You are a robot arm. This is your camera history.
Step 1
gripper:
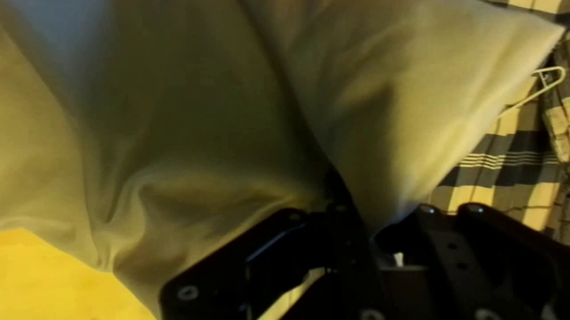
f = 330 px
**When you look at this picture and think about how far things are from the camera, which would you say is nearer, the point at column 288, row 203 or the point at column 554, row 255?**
The point at column 554, row 255.

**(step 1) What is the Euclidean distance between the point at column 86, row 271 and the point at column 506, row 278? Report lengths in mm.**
280 millimetres.

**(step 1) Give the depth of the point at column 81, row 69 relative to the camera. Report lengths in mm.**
165 millimetres.

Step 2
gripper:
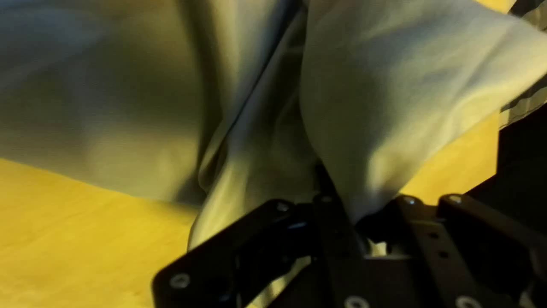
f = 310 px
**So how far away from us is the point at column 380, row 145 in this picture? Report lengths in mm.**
122 millimetres.

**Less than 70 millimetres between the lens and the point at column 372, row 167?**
No.

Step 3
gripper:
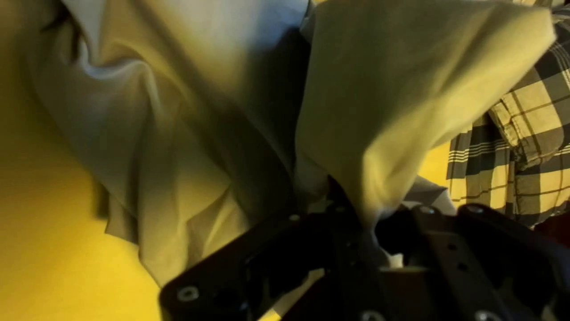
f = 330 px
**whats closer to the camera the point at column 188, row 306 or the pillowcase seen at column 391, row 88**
The point at column 188, row 306.

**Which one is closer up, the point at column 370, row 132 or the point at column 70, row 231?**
The point at column 370, row 132.

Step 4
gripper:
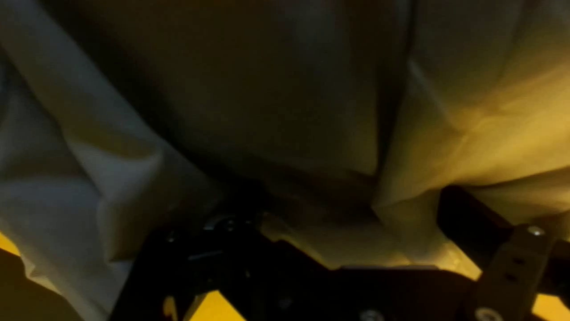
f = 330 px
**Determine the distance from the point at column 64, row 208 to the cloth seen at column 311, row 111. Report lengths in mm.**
95 millimetres.

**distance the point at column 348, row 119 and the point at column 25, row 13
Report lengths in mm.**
101 millimetres.

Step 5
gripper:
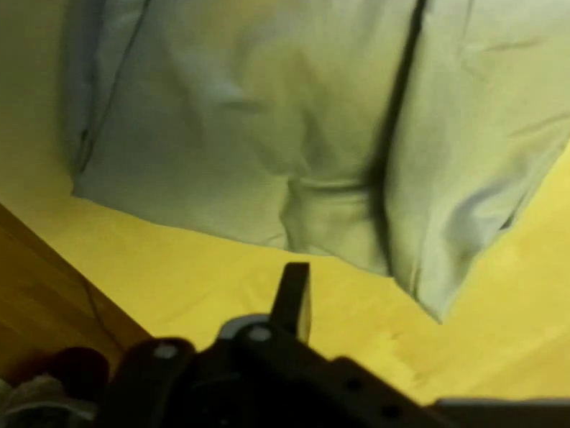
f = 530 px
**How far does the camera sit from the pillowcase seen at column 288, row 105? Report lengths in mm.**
288 millimetres.

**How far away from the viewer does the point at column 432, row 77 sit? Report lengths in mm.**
272 millimetres.

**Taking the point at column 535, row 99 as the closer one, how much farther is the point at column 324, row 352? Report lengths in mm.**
77 millimetres.

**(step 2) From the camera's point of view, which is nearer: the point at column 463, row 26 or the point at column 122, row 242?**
The point at column 463, row 26.

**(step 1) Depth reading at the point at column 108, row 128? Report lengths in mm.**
168 millimetres.

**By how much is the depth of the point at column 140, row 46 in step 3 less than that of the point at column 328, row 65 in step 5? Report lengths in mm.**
116 millimetres.

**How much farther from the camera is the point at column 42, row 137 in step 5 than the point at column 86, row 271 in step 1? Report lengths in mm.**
44 millimetres.

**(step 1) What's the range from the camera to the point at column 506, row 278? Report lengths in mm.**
101 millimetres.

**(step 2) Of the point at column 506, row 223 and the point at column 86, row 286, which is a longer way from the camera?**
The point at column 86, row 286.

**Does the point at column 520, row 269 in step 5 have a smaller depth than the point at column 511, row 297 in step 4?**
No.

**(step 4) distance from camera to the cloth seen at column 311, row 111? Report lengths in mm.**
116 millimetres.

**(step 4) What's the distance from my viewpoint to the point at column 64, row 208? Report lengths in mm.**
117 millimetres.

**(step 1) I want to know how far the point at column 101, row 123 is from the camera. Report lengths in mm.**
168 millimetres.

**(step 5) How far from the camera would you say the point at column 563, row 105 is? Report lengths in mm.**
291 millimetres.

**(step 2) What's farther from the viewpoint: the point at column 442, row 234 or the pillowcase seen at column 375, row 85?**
The pillowcase seen at column 375, row 85.

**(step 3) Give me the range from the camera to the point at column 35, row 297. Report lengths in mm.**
192 millimetres.

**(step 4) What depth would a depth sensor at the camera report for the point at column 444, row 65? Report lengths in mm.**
103 millimetres.

